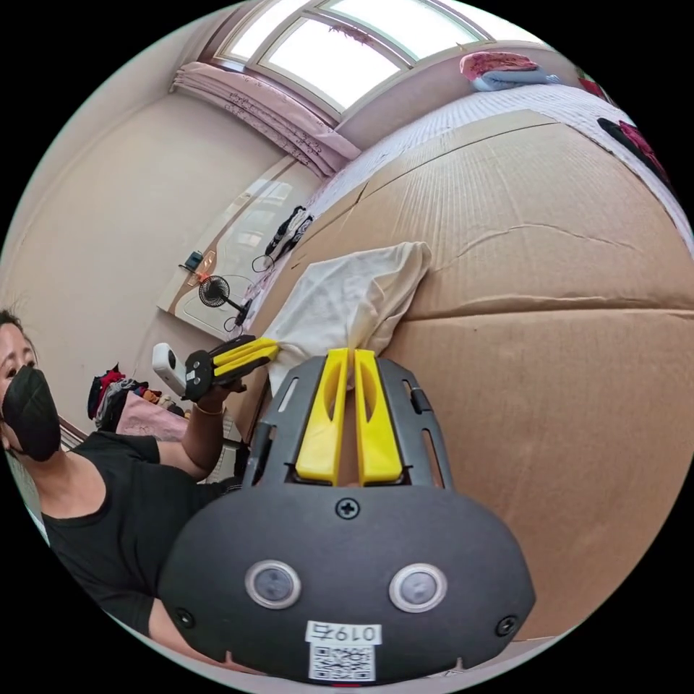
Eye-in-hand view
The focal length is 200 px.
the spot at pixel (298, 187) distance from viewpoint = 89.5 in.
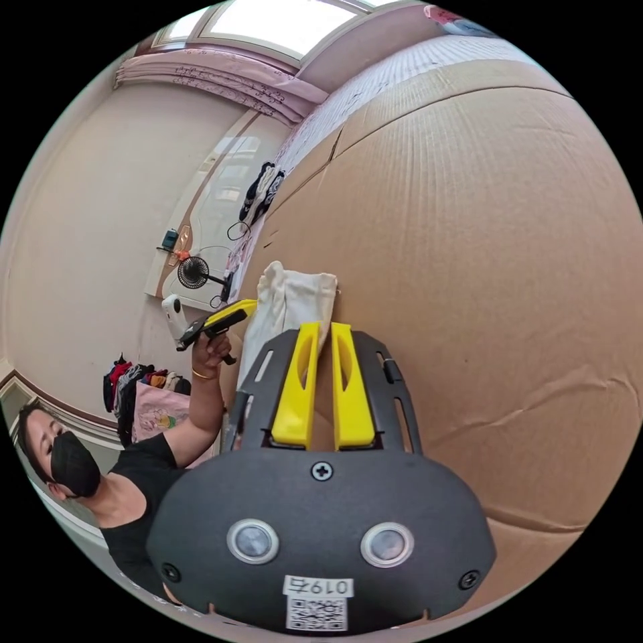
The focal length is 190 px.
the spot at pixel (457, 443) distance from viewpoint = 4.9 in.
